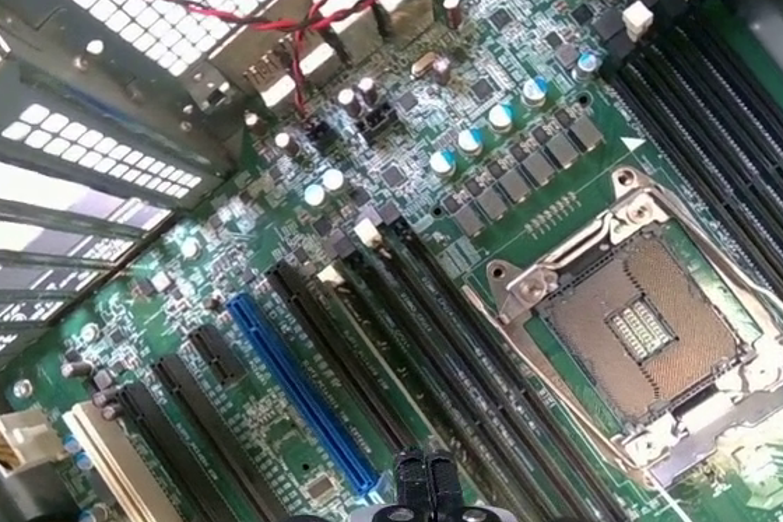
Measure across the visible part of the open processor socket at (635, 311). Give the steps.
True size ≈ 8.5 cm
Opposite edges: (572, 238), (736, 430)
Apparent size = √((736 - 572)² + (430 - 238)²) = 253 px
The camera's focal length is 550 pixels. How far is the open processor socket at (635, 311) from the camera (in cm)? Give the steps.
Depth = focal length × true size / apparent size = 550 × 8.5 / 253 = 18.5 cm
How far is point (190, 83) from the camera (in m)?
0.190
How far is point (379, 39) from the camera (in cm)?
20.7
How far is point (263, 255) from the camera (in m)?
0.221
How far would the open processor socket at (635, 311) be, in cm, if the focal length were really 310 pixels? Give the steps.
Depth = focal length × true size / apparent size = 310 × 8.5 / 253 = 10.4 cm
